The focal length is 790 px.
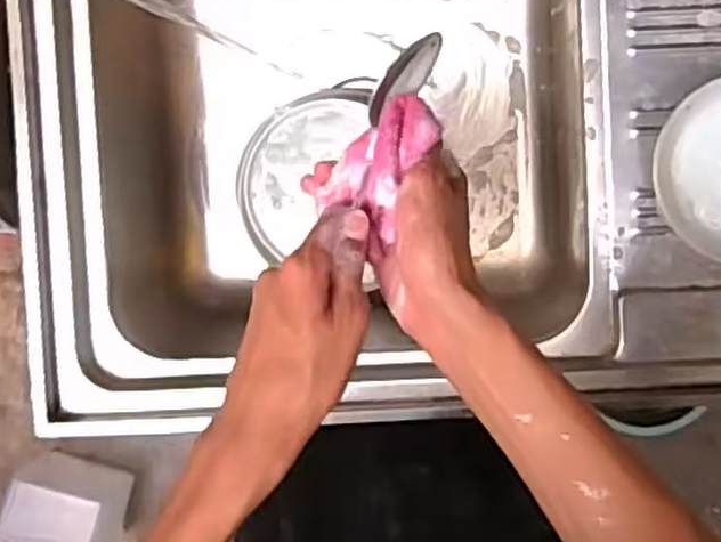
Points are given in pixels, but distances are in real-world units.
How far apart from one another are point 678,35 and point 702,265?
0.644ft

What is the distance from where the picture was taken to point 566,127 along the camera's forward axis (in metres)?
0.752

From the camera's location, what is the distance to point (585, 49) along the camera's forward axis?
0.633m

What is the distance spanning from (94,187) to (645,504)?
511 mm

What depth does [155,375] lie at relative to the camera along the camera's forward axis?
73.2 cm

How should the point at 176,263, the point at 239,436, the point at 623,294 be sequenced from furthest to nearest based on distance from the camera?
the point at 176,263
the point at 623,294
the point at 239,436

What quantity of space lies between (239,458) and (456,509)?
0.229 meters

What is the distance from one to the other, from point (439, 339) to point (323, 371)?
0.064m

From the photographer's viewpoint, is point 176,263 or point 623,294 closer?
point 623,294

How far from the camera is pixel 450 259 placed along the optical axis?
1.400ft

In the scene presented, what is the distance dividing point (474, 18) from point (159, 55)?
12.55 inches

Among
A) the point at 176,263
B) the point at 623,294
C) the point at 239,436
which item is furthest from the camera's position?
the point at 176,263

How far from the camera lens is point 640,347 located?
26.15 inches

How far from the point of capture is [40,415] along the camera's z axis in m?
0.713

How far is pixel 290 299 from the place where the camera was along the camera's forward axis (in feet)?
1.417

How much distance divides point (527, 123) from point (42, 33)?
45.5cm

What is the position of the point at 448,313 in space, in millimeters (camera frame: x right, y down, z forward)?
(49, 21, 424)

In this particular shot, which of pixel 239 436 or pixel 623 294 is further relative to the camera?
pixel 623 294

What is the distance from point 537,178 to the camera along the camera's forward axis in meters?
0.795

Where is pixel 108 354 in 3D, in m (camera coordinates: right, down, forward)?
(-0.208, 0.065, 0.716)

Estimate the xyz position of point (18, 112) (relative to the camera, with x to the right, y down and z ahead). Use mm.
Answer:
(-271, -132, 663)

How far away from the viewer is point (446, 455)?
0.668m
